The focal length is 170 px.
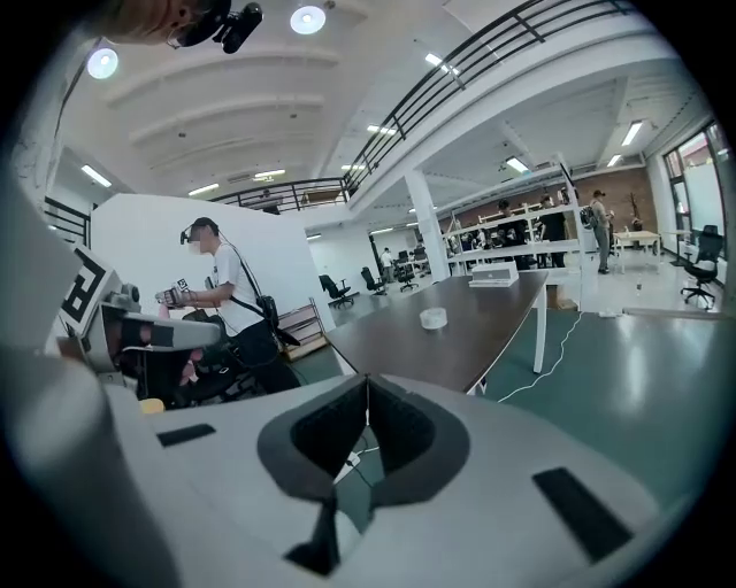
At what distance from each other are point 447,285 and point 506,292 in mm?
511

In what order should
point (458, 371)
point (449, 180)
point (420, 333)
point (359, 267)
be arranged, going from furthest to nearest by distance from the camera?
point (359, 267) → point (449, 180) → point (420, 333) → point (458, 371)

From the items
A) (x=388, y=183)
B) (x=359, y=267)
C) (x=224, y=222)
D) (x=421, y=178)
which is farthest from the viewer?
(x=359, y=267)

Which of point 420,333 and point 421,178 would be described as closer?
point 420,333

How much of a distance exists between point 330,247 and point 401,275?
2723 millimetres

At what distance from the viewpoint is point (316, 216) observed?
4.291 m

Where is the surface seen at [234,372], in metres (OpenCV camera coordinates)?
(-1.494, 0.916, 1.522)

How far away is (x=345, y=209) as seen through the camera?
15.526 ft

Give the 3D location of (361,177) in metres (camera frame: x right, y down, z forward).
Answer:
(-0.209, -3.175, 4.360)

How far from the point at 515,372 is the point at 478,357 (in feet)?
4.150

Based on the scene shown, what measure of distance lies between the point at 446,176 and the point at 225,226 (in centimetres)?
478.3

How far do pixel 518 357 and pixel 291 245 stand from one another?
3260 millimetres

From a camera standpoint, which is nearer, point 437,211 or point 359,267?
point 437,211

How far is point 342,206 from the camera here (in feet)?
15.312

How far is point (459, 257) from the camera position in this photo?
2.662m

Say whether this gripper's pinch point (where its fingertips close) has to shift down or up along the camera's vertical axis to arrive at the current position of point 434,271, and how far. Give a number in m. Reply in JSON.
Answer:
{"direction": "up", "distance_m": 0.390}

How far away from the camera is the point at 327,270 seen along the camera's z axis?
17.991ft

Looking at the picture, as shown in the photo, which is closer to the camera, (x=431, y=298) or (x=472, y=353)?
(x=472, y=353)

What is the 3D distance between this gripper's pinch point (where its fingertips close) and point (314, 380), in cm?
206.5

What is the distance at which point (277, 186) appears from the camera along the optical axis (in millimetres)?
3805

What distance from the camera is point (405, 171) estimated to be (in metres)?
2.712

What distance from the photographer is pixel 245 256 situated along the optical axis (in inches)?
85.24

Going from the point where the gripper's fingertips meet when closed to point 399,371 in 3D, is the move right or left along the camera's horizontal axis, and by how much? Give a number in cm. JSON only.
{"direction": "right", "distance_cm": 9.8}

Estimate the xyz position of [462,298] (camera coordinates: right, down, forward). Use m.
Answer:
(0.537, 0.045, 0.921)

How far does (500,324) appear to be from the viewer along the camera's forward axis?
1.765 feet

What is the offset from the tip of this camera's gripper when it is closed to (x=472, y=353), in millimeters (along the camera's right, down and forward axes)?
(313, 135, 348)

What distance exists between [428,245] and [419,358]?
276.7cm
